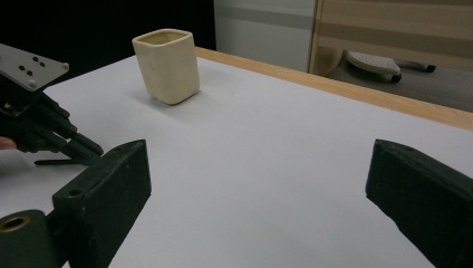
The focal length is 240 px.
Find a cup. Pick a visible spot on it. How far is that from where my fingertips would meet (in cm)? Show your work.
Where the fingertips would meet: pixel (255, 148), depth ≈ 11.2 cm
Cup: pixel (163, 47), depth ≈ 36.3 cm
Ahead = object depth - fingertip depth = 36.3 - 11.2 = 25.1 cm
Right of the fingertips ≈ -11.8 cm
Down from the fingertips ≈ -13.6 cm
Distance = √(ahead² + right² + down²) = √(25.1² + (-11.8)² + (-13.6)²) = 30.9 cm
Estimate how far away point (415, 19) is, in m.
1.112
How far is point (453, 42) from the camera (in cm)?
107.4
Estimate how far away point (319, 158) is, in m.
0.305
